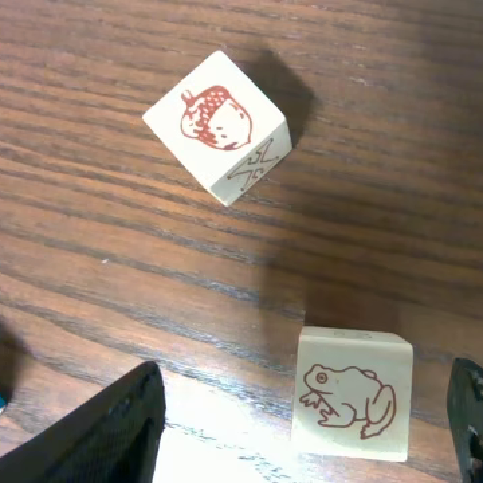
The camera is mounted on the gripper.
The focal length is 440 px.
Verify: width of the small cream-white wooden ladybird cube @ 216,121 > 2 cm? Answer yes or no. Yes.
